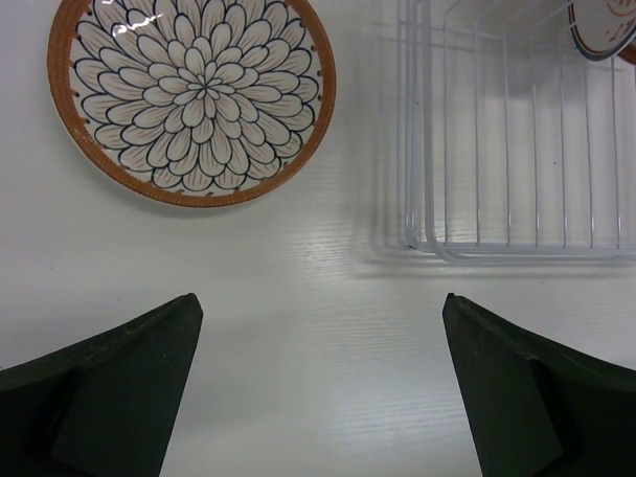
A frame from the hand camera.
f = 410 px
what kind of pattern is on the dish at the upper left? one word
floral
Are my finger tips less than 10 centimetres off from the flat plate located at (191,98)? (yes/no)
no
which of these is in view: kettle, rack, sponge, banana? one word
rack
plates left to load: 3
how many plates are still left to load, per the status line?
There are 3 plates left to load.
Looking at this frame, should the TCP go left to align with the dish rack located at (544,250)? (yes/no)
no
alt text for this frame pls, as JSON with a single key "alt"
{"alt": "Wrist camera view of a brown-rimmed plate beside a white wire rack on a pale surface, with two dark gripper fingers at the bottom"}
